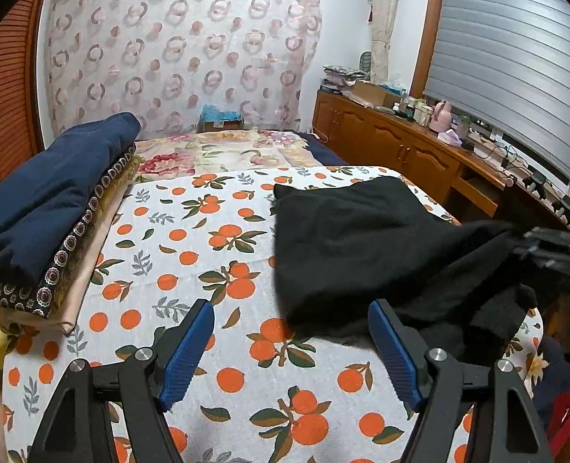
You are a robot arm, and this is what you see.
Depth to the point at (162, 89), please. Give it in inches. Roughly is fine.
Measured from the camera, the point at (162, 89) is 59in away.

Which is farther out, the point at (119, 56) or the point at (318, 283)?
Comparing the point at (318, 283) and the point at (119, 56), the more distant object is the point at (119, 56).

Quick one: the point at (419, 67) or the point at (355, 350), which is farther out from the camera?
Checking the point at (355, 350) against the point at (419, 67), the farther from the camera turns out to be the point at (419, 67).

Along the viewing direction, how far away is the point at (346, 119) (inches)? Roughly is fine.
The point at (346, 119) is at a depth of 70in.

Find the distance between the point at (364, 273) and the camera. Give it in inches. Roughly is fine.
As far as I can tell, the point at (364, 273) is 8in from the camera.

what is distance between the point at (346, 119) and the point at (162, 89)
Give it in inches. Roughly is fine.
The vector from the point at (346, 119) to the point at (162, 89) has a length of 55in.

